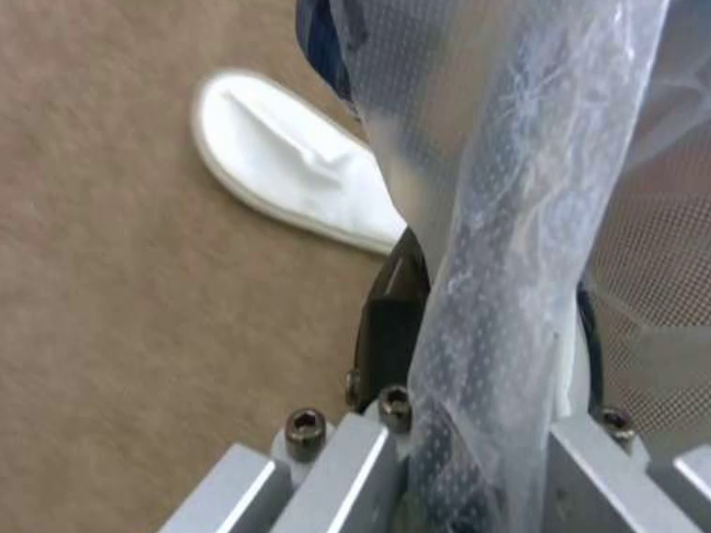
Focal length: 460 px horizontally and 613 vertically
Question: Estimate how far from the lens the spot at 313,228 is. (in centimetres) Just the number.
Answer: 45.9

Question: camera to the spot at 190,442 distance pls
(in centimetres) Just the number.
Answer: 38.6

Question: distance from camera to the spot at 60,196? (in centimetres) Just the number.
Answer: 42.5

